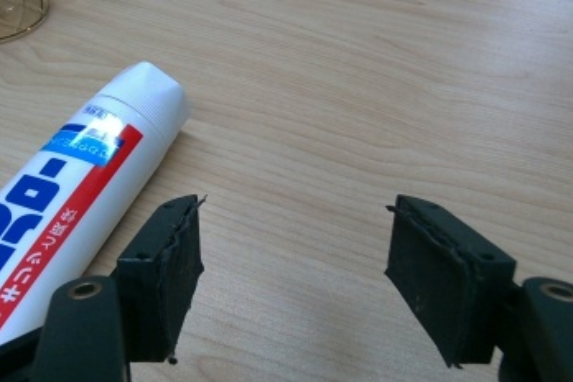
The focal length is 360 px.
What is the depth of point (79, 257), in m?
0.131
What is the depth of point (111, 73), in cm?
21.6
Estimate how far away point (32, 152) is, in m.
0.181
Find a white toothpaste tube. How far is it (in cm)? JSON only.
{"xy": [23, 249], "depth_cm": 12.2}
